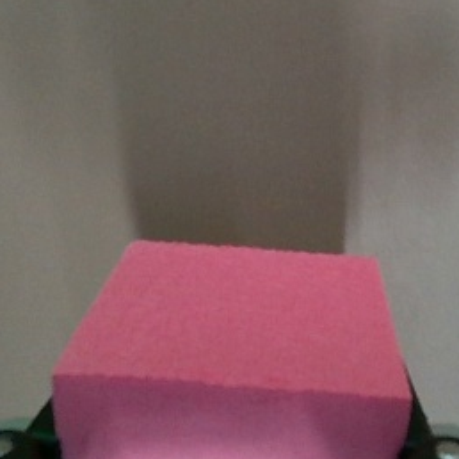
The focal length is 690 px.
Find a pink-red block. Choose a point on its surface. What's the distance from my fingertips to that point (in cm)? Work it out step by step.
Where the fingertips would meet: pixel (243, 407), depth ~ 16.4 cm
Pink-red block: pixel (232, 395), depth ~ 11.3 cm
Forward = object depth - fingertip depth = 11.3 - 16.4 = -5.1 cm
Right of the fingertips ~ 0.1 cm
Down from the fingertips ~ -2.1 cm
Straight-line distance = sqrt(forward**2 + right**2 + down**2) = sqrt((-5.1)**2 + 0.1**2 + (-2.1)**2) = 5.5 cm
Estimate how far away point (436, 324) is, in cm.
20.9
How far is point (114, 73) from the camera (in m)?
0.216
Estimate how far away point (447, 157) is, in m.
0.196
